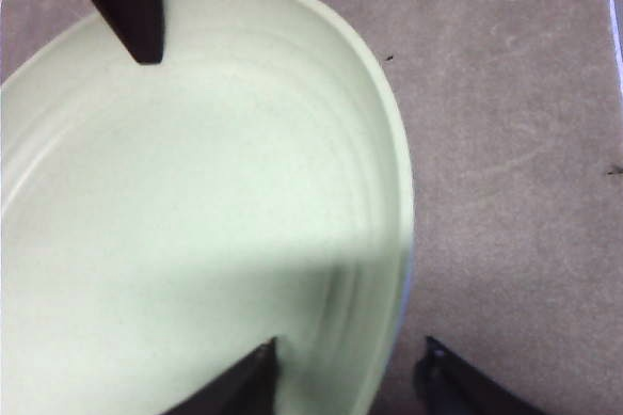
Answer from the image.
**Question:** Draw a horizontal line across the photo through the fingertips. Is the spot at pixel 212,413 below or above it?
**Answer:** Below.

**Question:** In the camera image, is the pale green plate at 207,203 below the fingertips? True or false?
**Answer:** False.

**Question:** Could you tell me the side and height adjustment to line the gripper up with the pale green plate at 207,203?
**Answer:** Left by 46 millimeters; up by 33 millimeters.

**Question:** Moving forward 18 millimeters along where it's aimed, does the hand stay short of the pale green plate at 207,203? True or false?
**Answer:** True.

